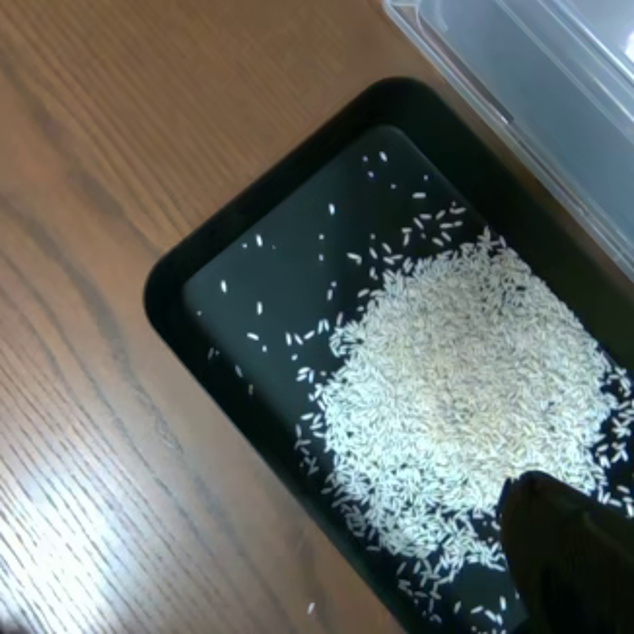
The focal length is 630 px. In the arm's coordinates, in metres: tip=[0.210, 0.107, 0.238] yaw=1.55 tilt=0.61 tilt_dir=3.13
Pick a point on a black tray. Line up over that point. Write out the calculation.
Black tray: pixel (397, 137)
Where the gripper would land: (224, 416)
Error right in the image ≈ 0.096 m
Error up in the image ≈ 0.156 m
Image right, in the arm's axes = (cos(yaw), sin(yaw)) = (cos(1.55), sin(1.55)) = (0.021, 1.000)
Image up, in the arm's axes = (-sin(yaw), cos(yaw)) = (-1.000, 0.021)
Move = error right × image right + error up × image up = 0.096 × (0.021, 1.000) + 0.156 × (-1.000, 0.021) = (-0.154, 0.099) m
Target = tip + move = (0.210, 0.107) + (-0.154, 0.099) = (0.056, 0.206) m
Distance to move = √((-0.154)² + 0.099²) = 0.183 m
Already lined up (within 0.02 m)? 0.183 ≥ 0.02, so no
